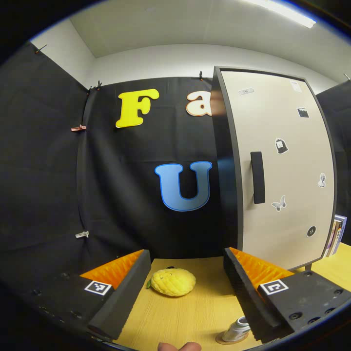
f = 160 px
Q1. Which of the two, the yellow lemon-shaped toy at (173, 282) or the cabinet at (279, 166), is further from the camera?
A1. the yellow lemon-shaped toy

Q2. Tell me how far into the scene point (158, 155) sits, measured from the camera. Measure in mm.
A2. 841 mm

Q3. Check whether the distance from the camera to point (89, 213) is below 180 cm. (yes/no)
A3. yes

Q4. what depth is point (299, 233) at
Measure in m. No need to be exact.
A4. 0.37 m

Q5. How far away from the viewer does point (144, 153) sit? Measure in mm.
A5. 839 mm

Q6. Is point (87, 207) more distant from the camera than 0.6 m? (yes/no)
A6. yes

